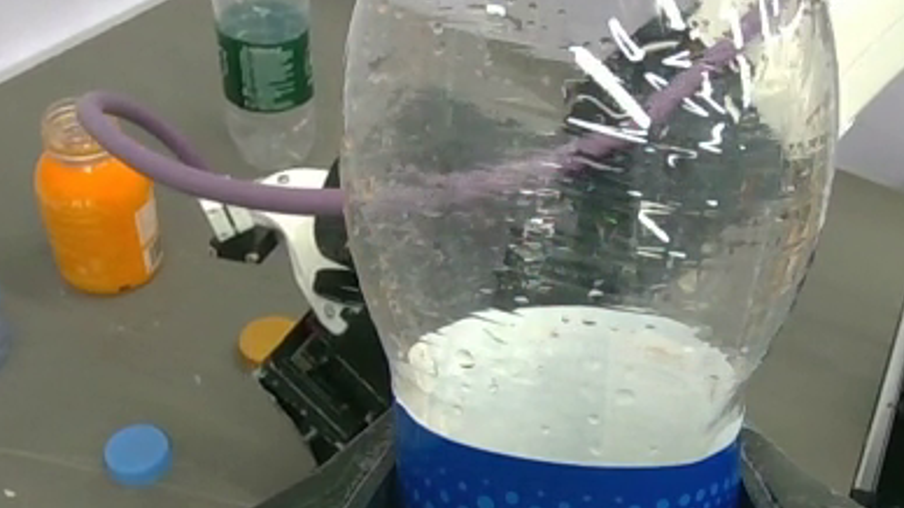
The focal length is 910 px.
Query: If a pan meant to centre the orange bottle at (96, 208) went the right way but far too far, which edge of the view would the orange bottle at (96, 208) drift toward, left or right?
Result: right
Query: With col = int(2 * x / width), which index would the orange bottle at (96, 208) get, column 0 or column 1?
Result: column 0
